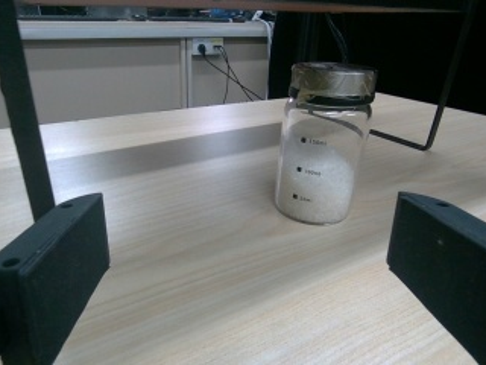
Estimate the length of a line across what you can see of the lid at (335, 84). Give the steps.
Physical size ≈ 6.3 cm
Endpoints: (292, 80), (374, 88)
Size in the image = √((374 - 292)² + (88 - 80)²) = 82 px
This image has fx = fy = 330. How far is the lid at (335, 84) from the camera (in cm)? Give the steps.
Distance = focal length · physical size / size in the image = 330 · 6.3 / 82 = 25.4 cm
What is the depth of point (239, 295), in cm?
21.9
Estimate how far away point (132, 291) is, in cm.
22.1
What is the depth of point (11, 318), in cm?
6.2
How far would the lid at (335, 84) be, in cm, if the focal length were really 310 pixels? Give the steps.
Distance = focal length · physical size / size in the image = 310 · 6.3 / 82 = 23.8 cm
